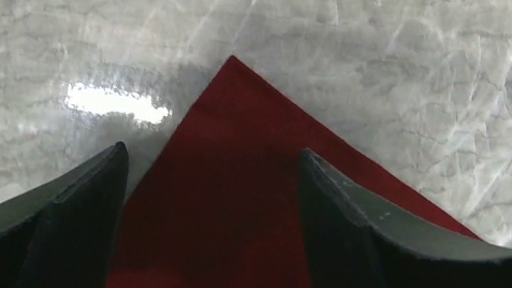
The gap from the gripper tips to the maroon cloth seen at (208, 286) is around fifty millimetres.
